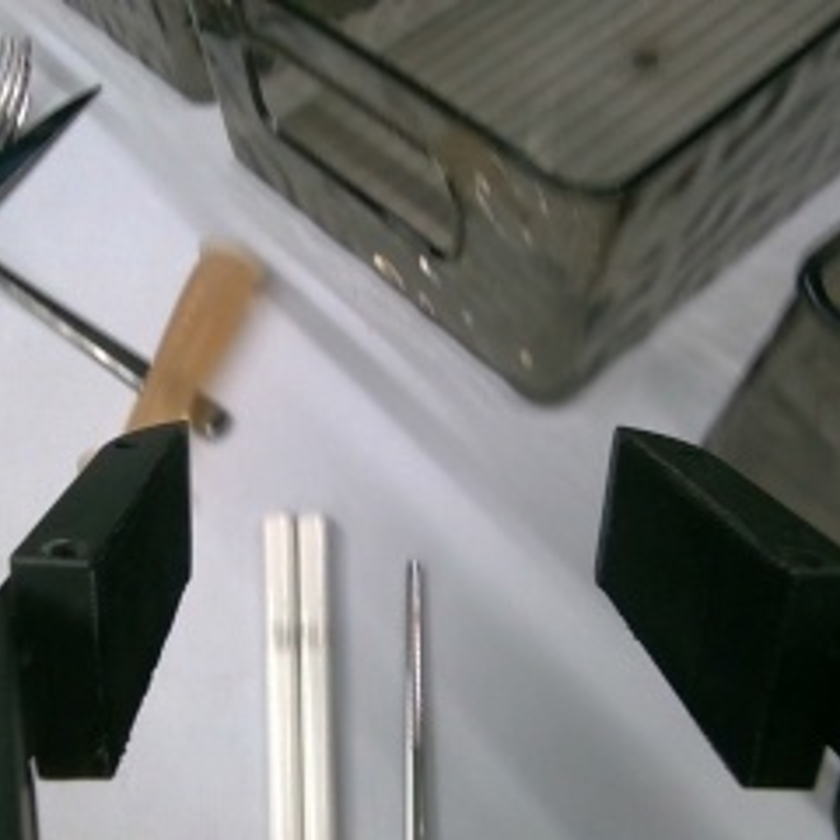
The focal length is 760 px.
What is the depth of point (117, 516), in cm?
7.4
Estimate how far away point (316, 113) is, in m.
0.197
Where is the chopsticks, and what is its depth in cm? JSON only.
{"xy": [299, 684], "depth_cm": 17.2}
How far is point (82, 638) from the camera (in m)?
0.066
